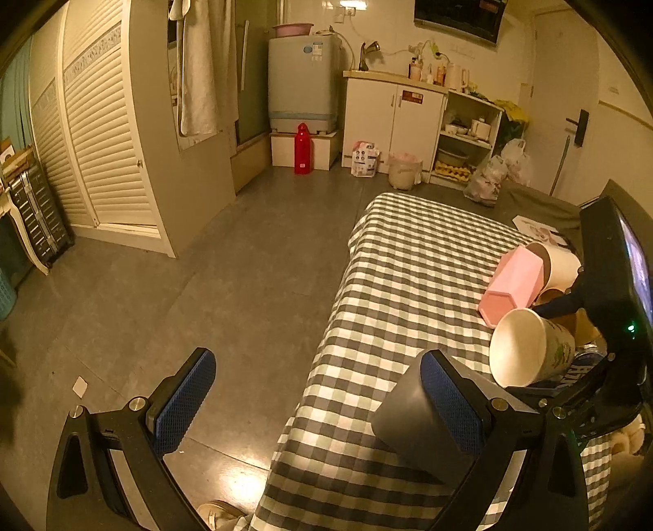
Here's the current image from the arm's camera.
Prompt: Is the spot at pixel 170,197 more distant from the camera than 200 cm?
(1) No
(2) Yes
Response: (1) No

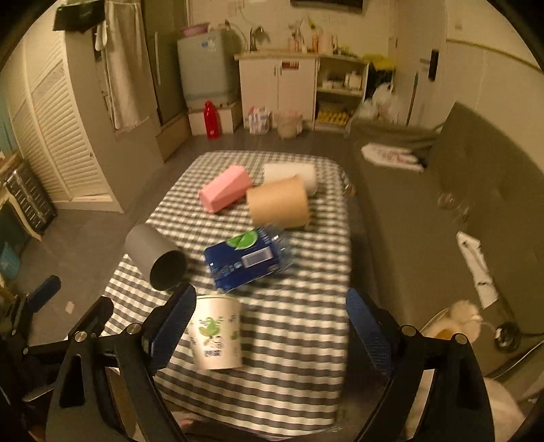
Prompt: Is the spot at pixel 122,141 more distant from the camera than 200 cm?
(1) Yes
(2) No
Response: (2) No

